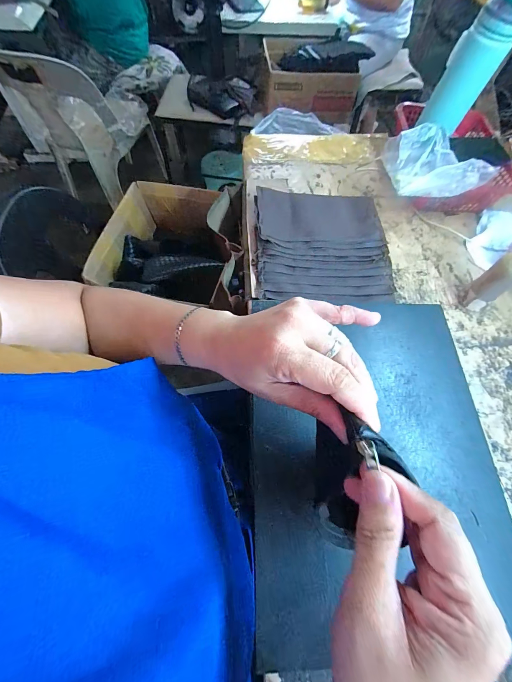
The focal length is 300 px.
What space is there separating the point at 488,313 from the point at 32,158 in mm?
2805

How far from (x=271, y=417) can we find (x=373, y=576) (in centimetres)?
24.6

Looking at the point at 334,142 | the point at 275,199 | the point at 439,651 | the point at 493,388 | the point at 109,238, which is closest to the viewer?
the point at 439,651

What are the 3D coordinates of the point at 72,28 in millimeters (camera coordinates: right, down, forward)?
(-903, -1545, 1451)

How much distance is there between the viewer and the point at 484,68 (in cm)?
50.4

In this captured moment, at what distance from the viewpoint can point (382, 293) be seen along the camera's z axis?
0.489 meters

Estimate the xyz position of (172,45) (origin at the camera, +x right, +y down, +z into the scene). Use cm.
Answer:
(-54.7, -194.3, 192.3)

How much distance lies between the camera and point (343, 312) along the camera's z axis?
21.4 centimetres

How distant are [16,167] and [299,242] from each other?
254.2 centimetres

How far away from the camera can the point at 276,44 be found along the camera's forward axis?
1285mm

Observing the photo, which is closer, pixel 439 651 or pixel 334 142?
pixel 439 651

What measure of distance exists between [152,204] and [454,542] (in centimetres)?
105.8

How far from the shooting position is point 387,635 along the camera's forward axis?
0.407ft

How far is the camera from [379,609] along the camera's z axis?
0.127 meters

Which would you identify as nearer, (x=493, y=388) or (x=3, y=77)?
(x=493, y=388)

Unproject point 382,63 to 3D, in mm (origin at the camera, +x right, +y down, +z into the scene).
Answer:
(729, -1600, 1669)

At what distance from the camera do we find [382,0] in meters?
1.404

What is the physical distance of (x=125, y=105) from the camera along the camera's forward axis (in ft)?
4.360

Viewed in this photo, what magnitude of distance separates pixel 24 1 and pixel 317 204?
1743mm

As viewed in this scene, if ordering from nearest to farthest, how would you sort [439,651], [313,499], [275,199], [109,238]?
[439,651] < [313,499] < [275,199] < [109,238]

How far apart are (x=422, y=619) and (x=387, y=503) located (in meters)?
0.044

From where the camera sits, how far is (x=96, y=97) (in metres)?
1.109
